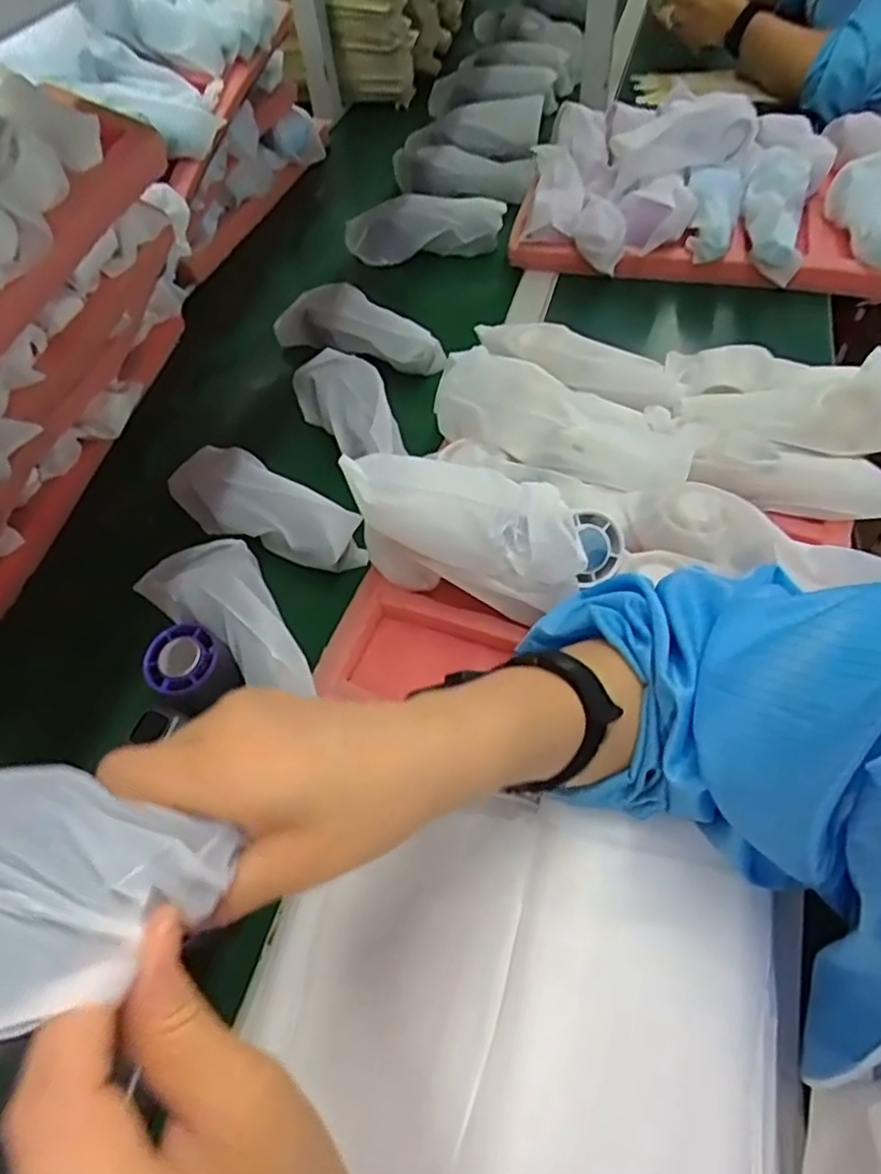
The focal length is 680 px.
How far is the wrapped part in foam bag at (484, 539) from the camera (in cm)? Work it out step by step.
Edge pixels: (339, 459), (596, 532)
Actual size ≈ 18.1 cm
Size in pixels = √((596 - 339)² + (532 - 459)²) = 267 px
Depth = focal length × actual size / size in pixels = 680 × 18.1 / 267 = 46.1 cm
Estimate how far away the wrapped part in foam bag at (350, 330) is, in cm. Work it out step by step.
Edge pixels: (275, 321), (446, 358)
Actual size ≈ 18.4 cm
Size in pixels = √((446 - 275)² + (358 - 321)²) = 175 px
Depth = focal length × actual size / size in pixels = 680 × 18.4 / 175 = 71.5 cm
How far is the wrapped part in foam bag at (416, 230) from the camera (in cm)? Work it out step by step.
Edge pixels: (344, 231), (506, 213)
Actual size ≈ 19.6 cm
Size in pixels = √((506 - 344)² + (231 - 213)²) = 163 px
Depth = focal length × actual size / size in pixels = 680 × 19.6 / 163 = 81.8 cm
